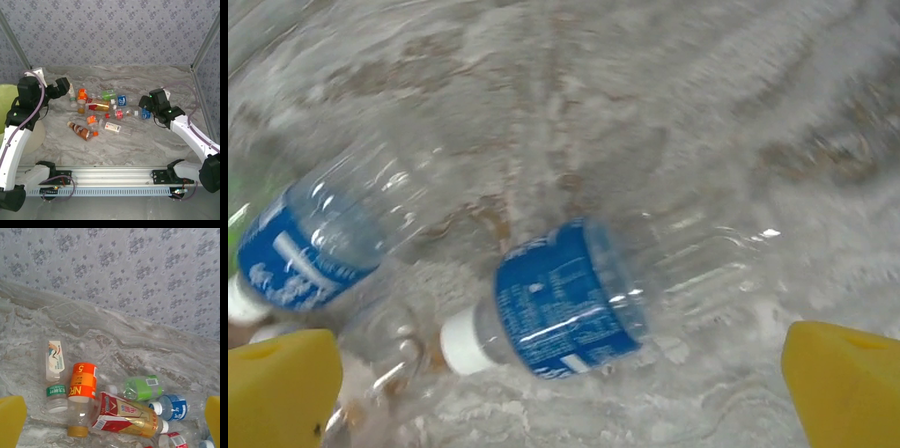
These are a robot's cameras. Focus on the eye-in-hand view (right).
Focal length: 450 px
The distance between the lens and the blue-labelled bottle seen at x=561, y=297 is 7.0in.
